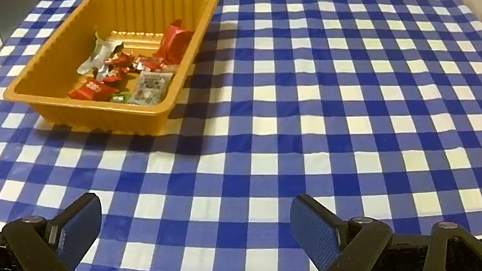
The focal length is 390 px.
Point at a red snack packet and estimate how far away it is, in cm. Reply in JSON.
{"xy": [175, 41], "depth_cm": 53.4}
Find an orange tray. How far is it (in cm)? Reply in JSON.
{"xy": [134, 17], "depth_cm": 61.0}
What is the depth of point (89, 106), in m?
0.398
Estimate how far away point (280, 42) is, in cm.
55.6
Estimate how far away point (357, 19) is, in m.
0.585
